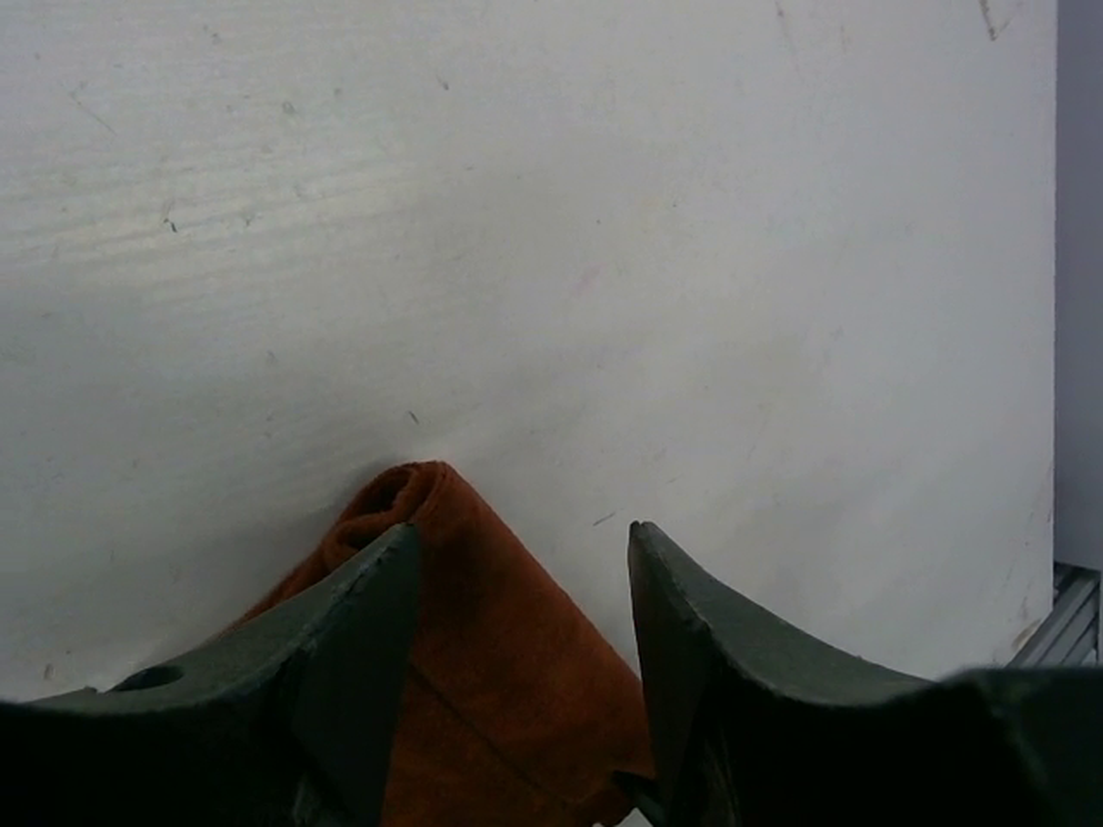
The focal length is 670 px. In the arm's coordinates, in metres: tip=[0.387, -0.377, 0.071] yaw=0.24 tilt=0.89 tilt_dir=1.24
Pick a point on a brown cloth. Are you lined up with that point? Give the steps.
Brown cloth: pixel (523, 707)
Going straight down, the gripper lands at: (452, 495)
Offset right in the image ≈ 0.022 m
Offset up in the image ≈ -0.067 m
Image right, in the arm's axes = (cos(yaw), sin(yaw)) = (cos(0.24), sin(0.24)) = (0.971, 0.238)
Image up, in the arm's axes = (-sin(yaw), cos(yaw)) = (-0.238, 0.971)
Move = offset right · image right + offset up · image up = 0.022 · (0.971, 0.238) + (-0.067) · (-0.238, 0.971) = (0.037, -0.060) m
Goal = tip + move = (0.387, -0.377) + (0.037, -0.060) = (0.424, -0.437) m
Length of the move = √(0.037² + (-0.060)²) = 0.070 m
Lined up (within 0.02 m)? 0.070 ≥ 0.02, so no
